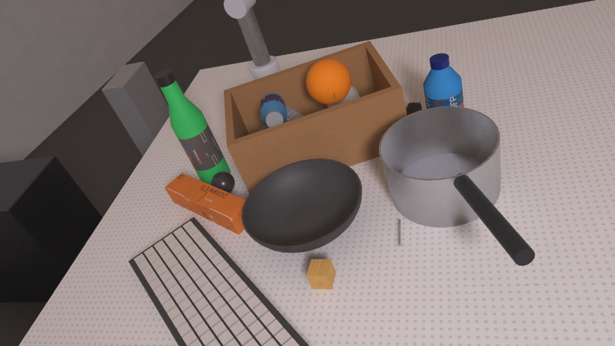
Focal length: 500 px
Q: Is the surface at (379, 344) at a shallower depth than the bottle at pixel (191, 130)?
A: yep
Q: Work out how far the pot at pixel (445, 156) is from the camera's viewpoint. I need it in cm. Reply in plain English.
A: The pot at pixel (445, 156) has a depth from the camera of 82.5 cm.
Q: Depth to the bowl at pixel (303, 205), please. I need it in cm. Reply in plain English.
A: The distance between the camera and the bowl at pixel (303, 205) comes out to 83.1 cm.
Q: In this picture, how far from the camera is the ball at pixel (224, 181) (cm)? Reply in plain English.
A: Measured from the camera, the ball at pixel (224, 181) is 89.1 cm away.
